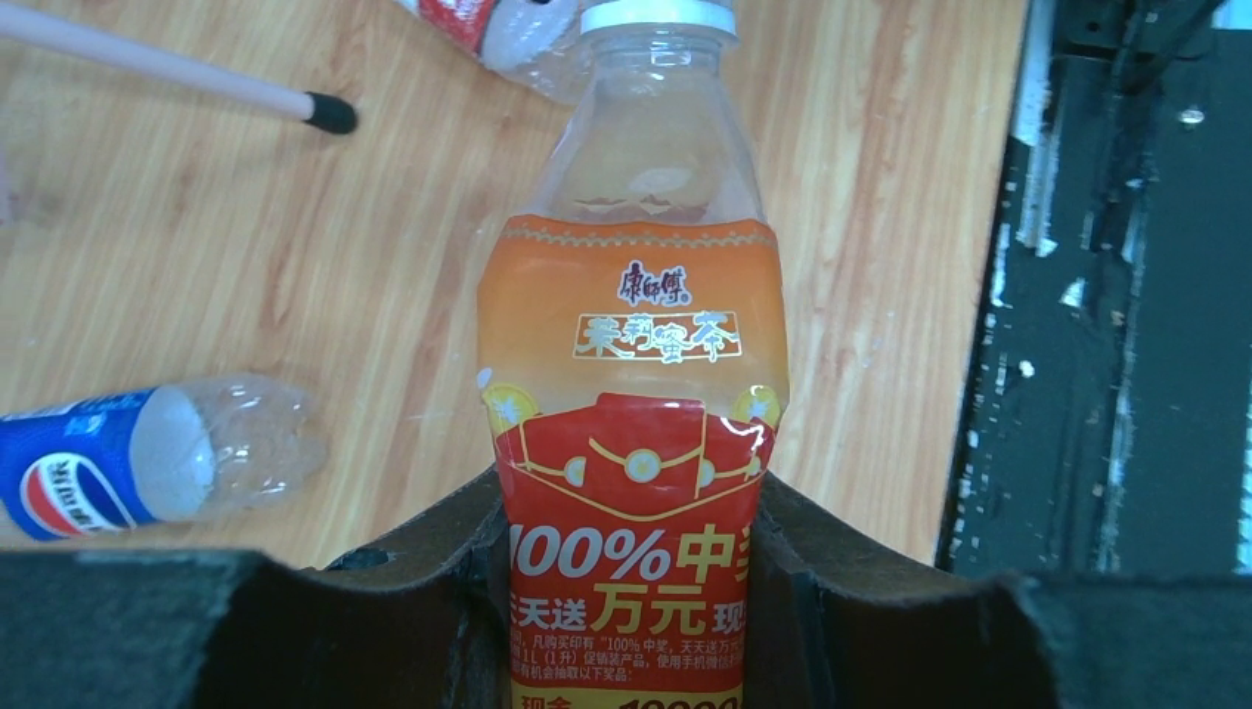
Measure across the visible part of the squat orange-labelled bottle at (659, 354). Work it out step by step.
Real size ≈ 4.5 cm
Endpoints: (479, 354), (787, 354)
Size in pixels = 787 − 479 = 308 px
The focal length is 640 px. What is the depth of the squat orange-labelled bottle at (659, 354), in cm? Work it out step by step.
Distance from the camera = focal length × real size / size in pixels = 640 × 4.5 / 308 = 9.4 cm
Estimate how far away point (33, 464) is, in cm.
29.2
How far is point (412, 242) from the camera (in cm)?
34.7
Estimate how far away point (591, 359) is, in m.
0.09
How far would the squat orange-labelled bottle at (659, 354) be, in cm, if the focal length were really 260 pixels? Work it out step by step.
Distance from the camera = focal length × real size / size in pixels = 260 × 4.5 / 308 = 3.8 cm
